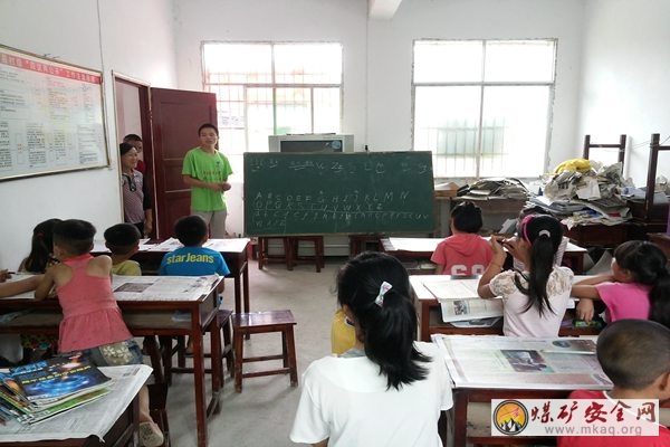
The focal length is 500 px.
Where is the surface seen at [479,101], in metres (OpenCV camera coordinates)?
(1.76, -1.49, 6.07)

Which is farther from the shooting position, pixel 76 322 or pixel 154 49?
pixel 154 49

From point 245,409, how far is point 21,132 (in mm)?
2034

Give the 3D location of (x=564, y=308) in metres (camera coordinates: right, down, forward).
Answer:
(0.82, 0.31, 1.78)

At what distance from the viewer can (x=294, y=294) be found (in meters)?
4.36

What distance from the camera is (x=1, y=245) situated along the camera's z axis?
2732 millimetres

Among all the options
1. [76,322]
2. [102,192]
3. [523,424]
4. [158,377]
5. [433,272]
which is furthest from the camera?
[102,192]

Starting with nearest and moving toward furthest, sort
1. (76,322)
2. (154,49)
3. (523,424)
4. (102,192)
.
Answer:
(523,424) < (76,322) < (102,192) < (154,49)

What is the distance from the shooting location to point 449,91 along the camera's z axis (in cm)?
606

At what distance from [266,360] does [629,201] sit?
334 cm

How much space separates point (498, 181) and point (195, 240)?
149 inches

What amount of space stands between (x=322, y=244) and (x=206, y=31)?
9.52 ft

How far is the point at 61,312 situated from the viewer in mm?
2113

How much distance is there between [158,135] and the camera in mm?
4992

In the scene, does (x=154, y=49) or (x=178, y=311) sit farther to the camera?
(x=154, y=49)

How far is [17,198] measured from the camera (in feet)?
9.36

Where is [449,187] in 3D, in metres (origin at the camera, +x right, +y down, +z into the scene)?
(1.23, -0.39, 5.33)

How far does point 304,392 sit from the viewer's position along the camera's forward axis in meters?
1.07

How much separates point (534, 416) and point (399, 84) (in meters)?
5.14

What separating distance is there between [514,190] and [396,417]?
4.62 metres

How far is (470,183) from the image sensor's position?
5.94 meters

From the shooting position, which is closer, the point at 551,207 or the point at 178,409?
the point at 178,409

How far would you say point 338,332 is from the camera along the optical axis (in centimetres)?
157
